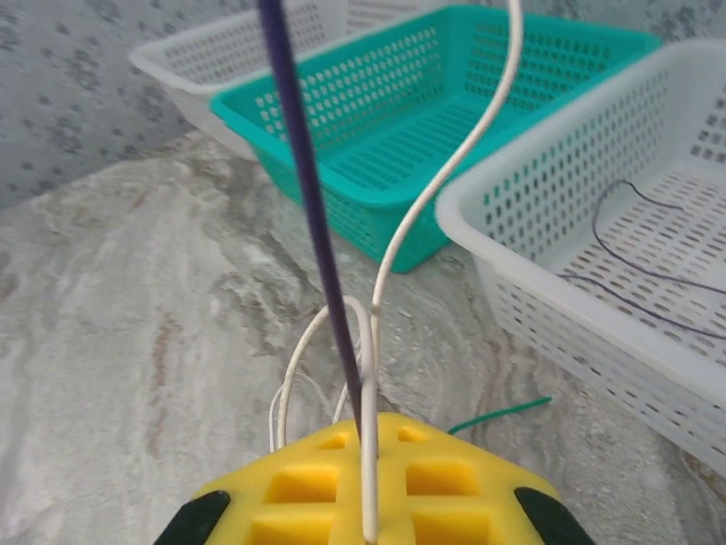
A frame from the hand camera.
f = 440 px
Prompt: What's the depth of the surface at column 520, row 216 in this frame? Round it.
Response: Maybe 12 inches.

Prompt: What's the depth of the surface at column 228, row 342 in this frame? Round it.
Response: Maybe 13 inches.

Prompt: What's the depth of the surface at column 327, row 182 in this frame? Round it.
Response: Maybe 11 inches.

Prompt: What's the depth of the surface at column 48, row 483 in this frame? Round it.
Response: Maybe 11 inches.

